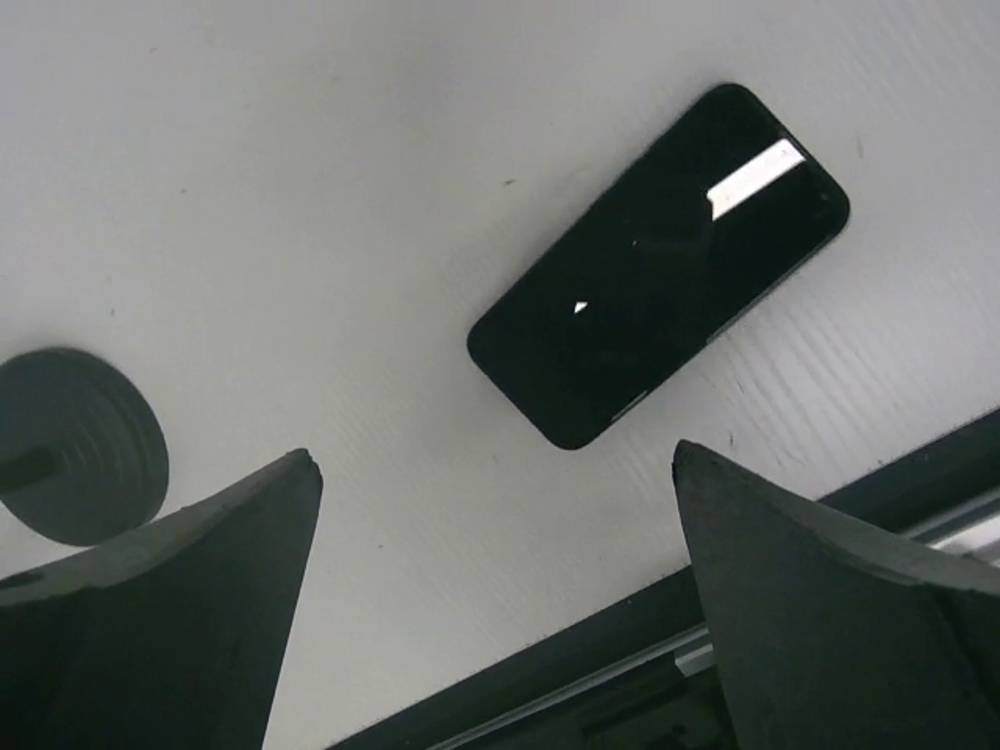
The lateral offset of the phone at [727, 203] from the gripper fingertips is 8.3 centimeters to the right.
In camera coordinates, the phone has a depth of 22.0 centimeters.
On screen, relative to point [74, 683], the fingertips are higher.
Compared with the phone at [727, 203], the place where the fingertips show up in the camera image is lower.
